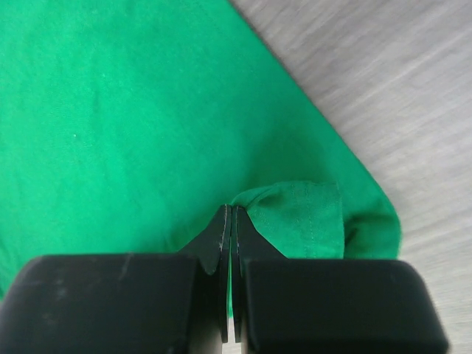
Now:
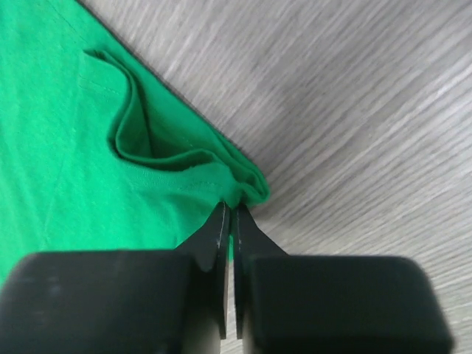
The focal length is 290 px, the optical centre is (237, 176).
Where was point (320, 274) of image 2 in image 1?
on the gripper
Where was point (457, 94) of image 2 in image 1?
out of view
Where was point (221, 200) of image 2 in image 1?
moved
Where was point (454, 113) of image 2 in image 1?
out of view
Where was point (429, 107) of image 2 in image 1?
out of view
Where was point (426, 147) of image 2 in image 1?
out of view
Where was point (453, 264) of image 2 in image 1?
out of view
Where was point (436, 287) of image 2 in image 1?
on the gripper
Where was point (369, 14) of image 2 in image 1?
out of view
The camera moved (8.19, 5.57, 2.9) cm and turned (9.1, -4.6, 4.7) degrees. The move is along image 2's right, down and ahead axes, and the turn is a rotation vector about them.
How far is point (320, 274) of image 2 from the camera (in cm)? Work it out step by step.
Same point in image 1: it moves with the camera, so can't triangulate
Depth ≈ 3.4 cm
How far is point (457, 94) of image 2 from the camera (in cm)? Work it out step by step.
Same point in image 1: out of view, so can't triangulate
Depth ≈ 9.9 cm
